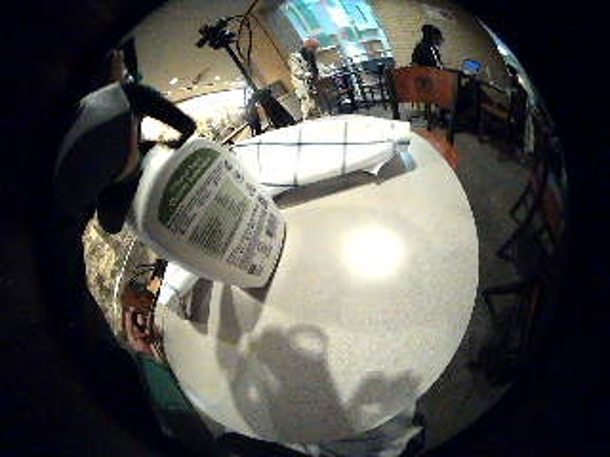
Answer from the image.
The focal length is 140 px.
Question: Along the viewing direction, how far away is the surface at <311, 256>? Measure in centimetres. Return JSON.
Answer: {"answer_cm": 13.8}

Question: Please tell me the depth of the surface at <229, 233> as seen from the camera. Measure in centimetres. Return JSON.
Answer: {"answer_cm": 10.3}

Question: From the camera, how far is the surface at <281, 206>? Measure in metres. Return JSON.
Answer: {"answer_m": 0.205}

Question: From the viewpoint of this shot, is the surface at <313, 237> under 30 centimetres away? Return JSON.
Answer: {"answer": true}

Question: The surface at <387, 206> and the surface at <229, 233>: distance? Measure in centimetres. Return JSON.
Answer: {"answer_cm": 14.4}

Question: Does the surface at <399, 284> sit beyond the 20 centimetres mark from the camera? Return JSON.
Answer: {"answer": false}

